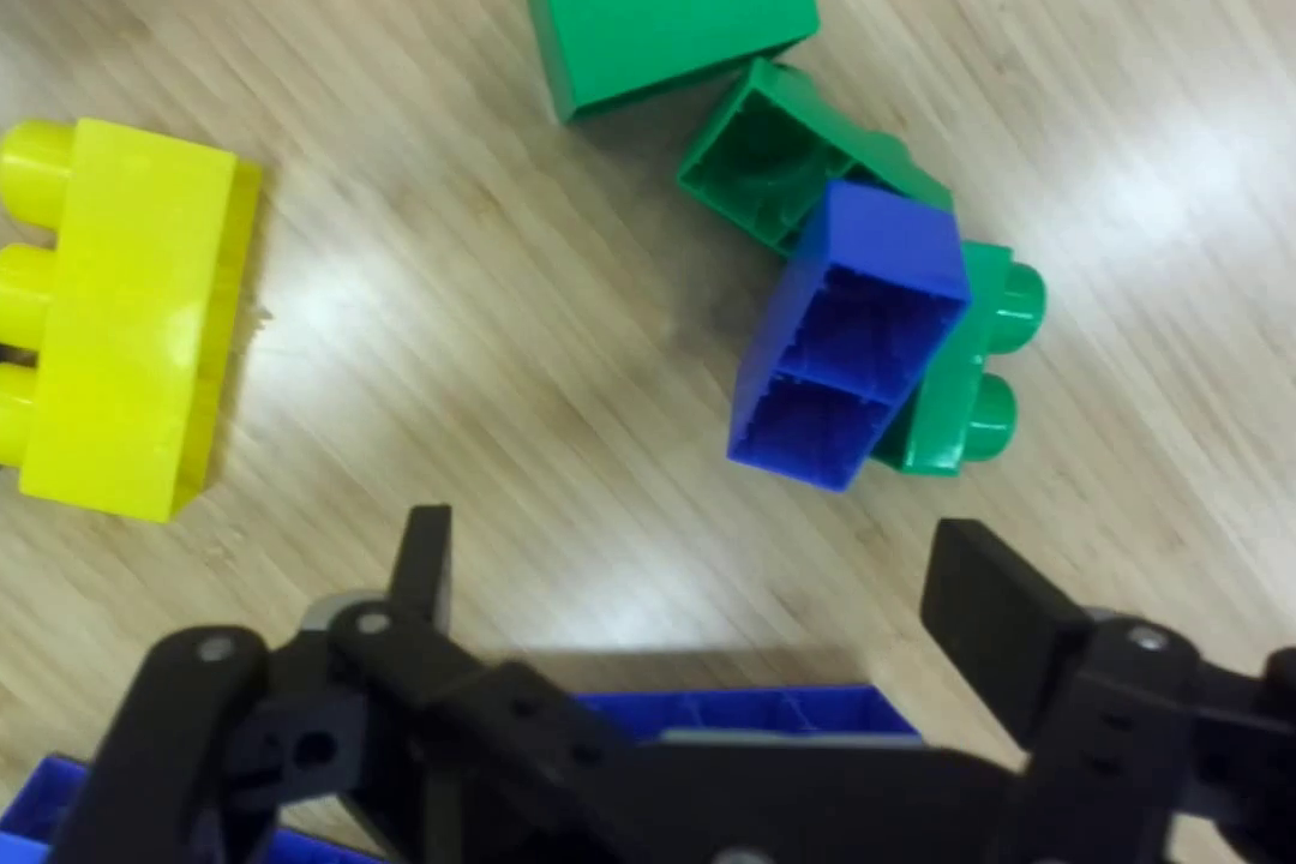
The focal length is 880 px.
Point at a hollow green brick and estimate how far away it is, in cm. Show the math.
Position in the image: (780, 145)
Opposite edges: (772, 246), (857, 125)
Span in pixels = √((857 - 772)² + (246 - 125)²) = 148 px
Real span ≈ 3.7 cm
Depth = focal length · real span / span in pixels = 880 · 3.7 / 148 = 22.0 cm
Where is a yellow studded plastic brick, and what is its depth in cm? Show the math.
Position in the image: (119, 301)
Opposite edges: (65, 501), (135, 130)
Span in pixels = √((135 - 65)² + (501 - 130)²) = 378 px
Real span ≈ 9.5 cm
Depth = focal length · real span / span in pixels = 880 · 9.5 / 378 = 22.1 cm
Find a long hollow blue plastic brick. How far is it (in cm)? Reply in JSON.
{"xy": [796, 709], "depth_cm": 27.0}
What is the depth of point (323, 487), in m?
0.26
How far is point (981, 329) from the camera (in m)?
0.23
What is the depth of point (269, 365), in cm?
25.3
